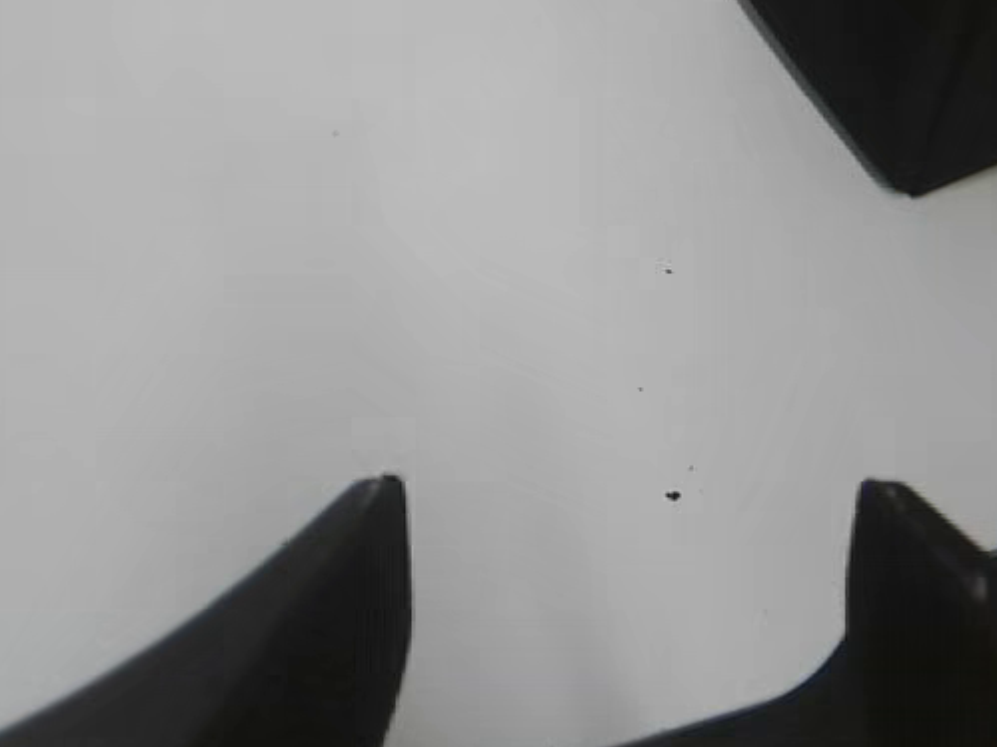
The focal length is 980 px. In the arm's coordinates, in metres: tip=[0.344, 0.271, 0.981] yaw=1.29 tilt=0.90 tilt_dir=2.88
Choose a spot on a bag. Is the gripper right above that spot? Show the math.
Bag: pixel (948, 0)
Going straight down, the gripper lands at: (628, 745)
Error right in the image ≈ 0.110 m
Error up in the image ≈ 0.227 m
Image right, in the arm's axes = (cos(yaw), sin(yaw)) = (cos(1.29), sin(1.29)) = (0.277, 0.961)
Image up, in the arm's axes = (-sin(yaw), cos(yaw)) = (-0.961, 0.277)
Move = error right · image right + error up · image up = 0.110 · (0.277, 0.961) + 0.227 · (-0.961, 0.277) = (-0.188, 0.169) m
New position = tip + move = (0.344, 0.271) + (-0.188, 0.169) = (0.156, 0.440) m
Length of the move = √((-0.188)² + 0.169²) = 0.253 m
Lined up (within 0.02 m)? 0.253 ≥ 0.02, so no
